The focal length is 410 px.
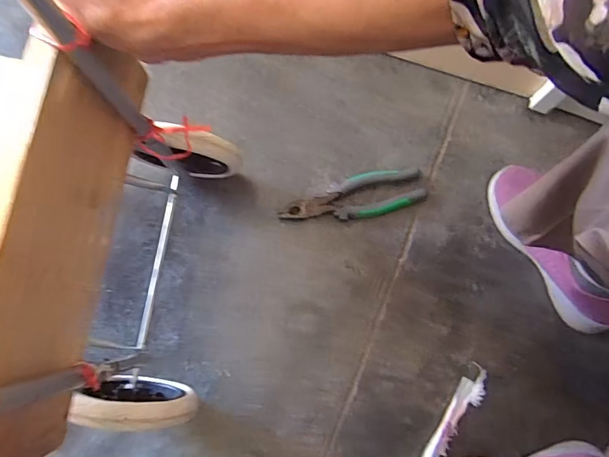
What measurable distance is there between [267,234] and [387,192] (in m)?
0.184

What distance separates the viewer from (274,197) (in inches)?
23.69

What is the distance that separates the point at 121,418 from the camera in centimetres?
40.5

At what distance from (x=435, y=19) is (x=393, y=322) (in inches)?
15.96

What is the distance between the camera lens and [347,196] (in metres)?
0.601

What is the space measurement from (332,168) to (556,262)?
0.311 metres

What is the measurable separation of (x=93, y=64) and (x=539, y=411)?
2.060ft

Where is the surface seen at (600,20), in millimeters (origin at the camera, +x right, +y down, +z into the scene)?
(139, -98, 195)

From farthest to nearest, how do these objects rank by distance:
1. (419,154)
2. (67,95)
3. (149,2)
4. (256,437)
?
(419,154) > (256,437) > (67,95) > (149,2)

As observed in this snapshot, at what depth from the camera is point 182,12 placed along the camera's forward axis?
10.58 inches

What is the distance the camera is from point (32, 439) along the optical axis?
0.328m

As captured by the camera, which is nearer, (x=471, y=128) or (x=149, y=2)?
(x=149, y=2)

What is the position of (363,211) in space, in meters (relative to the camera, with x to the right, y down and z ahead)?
(0.083, -0.024, 0.586)

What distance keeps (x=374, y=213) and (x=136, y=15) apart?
39.9 cm

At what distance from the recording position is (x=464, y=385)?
54.5 cm

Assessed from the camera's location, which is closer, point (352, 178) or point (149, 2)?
point (149, 2)

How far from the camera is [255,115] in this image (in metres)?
0.631

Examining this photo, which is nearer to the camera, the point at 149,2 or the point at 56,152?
the point at 149,2

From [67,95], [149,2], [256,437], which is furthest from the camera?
[256,437]

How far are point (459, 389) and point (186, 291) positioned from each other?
390mm

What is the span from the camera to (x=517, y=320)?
565 millimetres

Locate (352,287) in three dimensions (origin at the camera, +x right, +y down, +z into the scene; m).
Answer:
(0.066, 0.082, 0.578)

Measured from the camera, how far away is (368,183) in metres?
0.590
